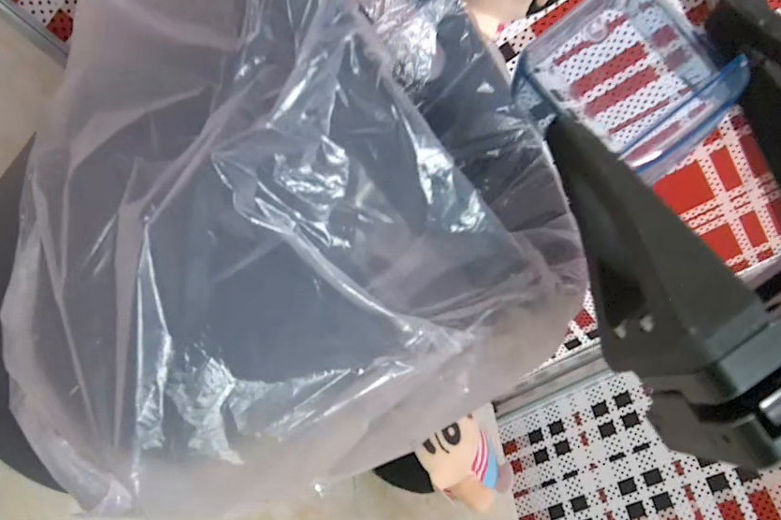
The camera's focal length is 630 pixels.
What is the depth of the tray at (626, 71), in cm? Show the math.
Physical span ≈ 5.7 cm
Edges: (562, 22), (695, 144)
Apparent span = sqrt((695 - 562)^2 + (144 - 22)^2) = 180 px
Depth = focal length * physical span / apparent span = 630 * 5.7 / 180 = 19.9 cm
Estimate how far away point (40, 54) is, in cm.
50.4
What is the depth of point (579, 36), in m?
0.210
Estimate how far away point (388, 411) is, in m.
0.214
